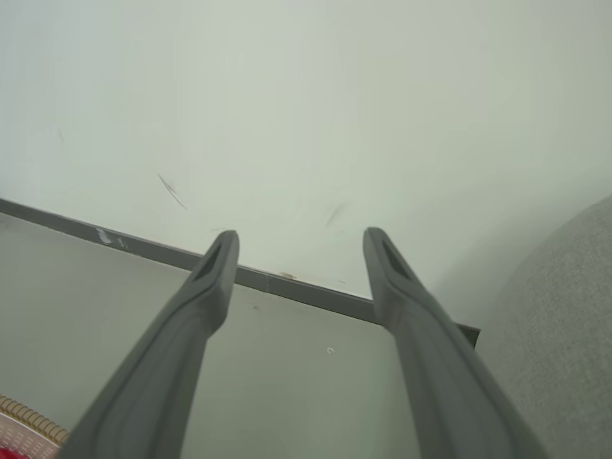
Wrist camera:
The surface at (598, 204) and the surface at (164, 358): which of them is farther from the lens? In terms of distance to the camera, between the surface at (598, 204) and the surface at (164, 358) the larger belongs to the surface at (598, 204).
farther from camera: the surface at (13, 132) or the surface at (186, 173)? Between the surface at (13, 132) and the surface at (186, 173), the greater distance from the camera belongs to the surface at (13, 132).
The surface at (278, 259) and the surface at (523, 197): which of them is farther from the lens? When the surface at (278, 259) and the surface at (523, 197) are compared by camera distance, the farther is the surface at (278, 259).
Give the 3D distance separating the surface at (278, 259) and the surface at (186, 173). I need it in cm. Between the surface at (278, 259) and the surface at (186, 173), the distance is 18.3 cm.
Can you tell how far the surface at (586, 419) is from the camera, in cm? The camera sees the surface at (586, 419) at a depth of 15.8 cm.
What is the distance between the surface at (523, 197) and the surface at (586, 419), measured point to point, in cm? The surface at (523, 197) and the surface at (586, 419) sit about 20.2 cm from each other.
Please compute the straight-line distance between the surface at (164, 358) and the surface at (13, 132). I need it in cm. A straight line from the surface at (164, 358) to the surface at (13, 132) would be 68.9 cm long.
